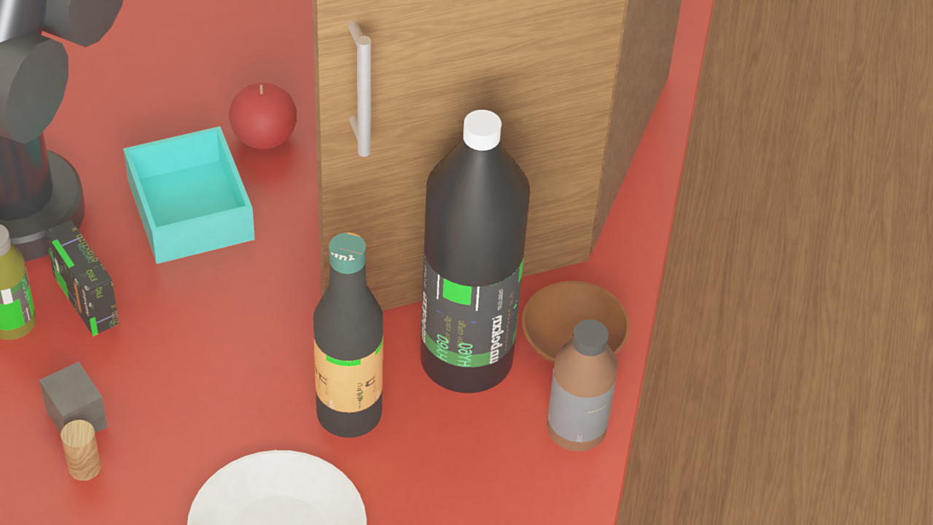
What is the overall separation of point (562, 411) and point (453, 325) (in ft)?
0.40

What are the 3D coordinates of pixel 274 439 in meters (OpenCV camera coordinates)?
(-0.173, 0.159, 1.675)

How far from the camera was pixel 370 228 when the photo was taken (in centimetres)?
167.4

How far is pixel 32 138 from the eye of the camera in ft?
5.55

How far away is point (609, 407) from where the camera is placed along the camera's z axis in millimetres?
1651

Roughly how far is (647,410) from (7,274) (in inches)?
49.62

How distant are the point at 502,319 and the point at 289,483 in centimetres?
23.8

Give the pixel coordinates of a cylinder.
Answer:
[81,450]

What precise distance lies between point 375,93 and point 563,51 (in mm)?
168

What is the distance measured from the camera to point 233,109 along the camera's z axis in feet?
6.14

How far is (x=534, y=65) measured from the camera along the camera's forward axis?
1.59 meters

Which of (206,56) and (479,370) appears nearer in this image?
(479,370)

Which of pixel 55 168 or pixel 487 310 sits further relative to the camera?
pixel 55 168

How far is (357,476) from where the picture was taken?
65.06 inches

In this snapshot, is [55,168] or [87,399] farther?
[55,168]

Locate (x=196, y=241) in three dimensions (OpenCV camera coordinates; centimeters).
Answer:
(-26.1, -2.0, 179.8)

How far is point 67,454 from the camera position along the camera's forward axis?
1613mm

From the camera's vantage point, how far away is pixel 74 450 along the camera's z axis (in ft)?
5.25
